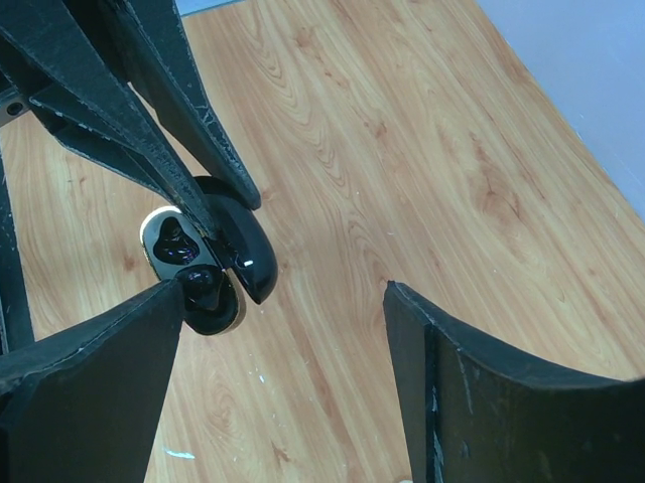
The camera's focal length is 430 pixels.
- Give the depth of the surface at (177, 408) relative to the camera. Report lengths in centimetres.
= 43.1
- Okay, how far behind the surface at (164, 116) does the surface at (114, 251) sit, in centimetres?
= 33.9
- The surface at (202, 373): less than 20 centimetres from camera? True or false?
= False.
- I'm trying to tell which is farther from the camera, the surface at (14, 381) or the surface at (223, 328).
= surface at (223, 328)
